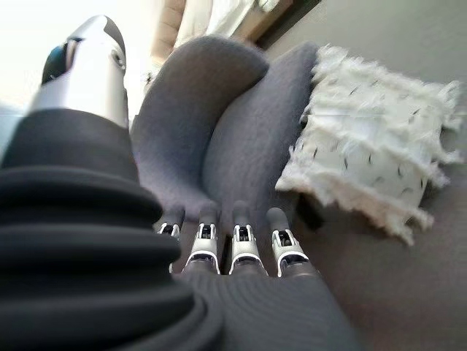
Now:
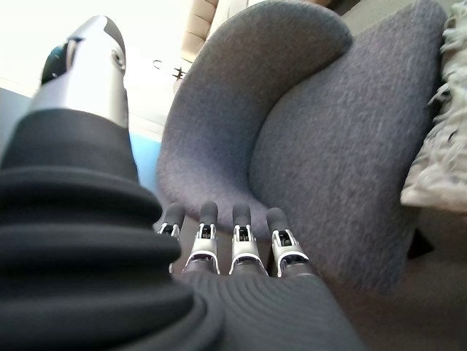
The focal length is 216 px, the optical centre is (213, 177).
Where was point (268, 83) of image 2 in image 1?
[213, 99]
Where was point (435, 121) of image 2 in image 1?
[300, 133]
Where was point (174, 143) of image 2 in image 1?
[138, 148]
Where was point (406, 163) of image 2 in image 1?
[283, 162]
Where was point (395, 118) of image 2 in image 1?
[276, 133]
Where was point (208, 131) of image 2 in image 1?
[165, 137]
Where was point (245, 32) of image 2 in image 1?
[191, 60]
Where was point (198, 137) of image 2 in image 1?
[157, 142]
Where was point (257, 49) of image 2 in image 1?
[202, 73]
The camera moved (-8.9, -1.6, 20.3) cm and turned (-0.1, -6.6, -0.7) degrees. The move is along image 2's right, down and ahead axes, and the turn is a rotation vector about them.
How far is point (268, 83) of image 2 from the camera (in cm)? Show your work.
In image 1: (213, 99)
Lens distortion: small
Without the rotation = (213, 99) rotated by (0.1, 6.6, 0.7) degrees = (239, 98)
Shift in x = 239 - 268 = -29 px
Pixels from centre = 239 - 213 = 26 px
Depth = (focal length * move right - pixels from centre * move ahead) / shift = (216 * (-8.9) - 26 * 20.3) / (-29) = (-1922.4 - 527.8) / (-29) = -2450.2 / (-29) = 84.5 cm
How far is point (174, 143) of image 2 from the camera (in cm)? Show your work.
In image 1: (138, 148)
Lens distortion: small
Without the rotation = (138, 148) rotated by (0.1, 6.6, 0.7) degrees = (165, 148)
Shift in x = 165 - 174 = -9 px, too small to triangulate
Depth ~ 86.4 cm
